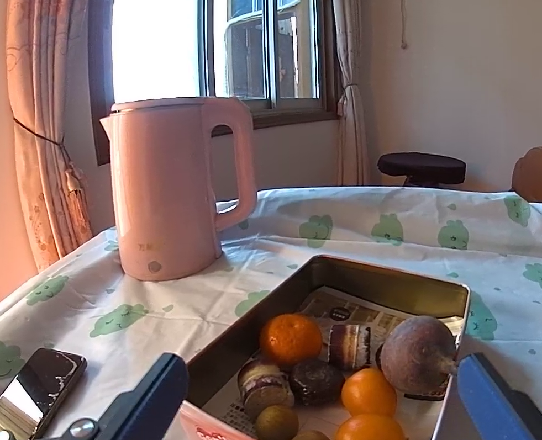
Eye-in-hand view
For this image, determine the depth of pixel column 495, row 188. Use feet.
6.9 ft

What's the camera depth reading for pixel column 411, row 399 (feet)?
0.6 ft

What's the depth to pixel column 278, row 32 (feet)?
5.9 ft

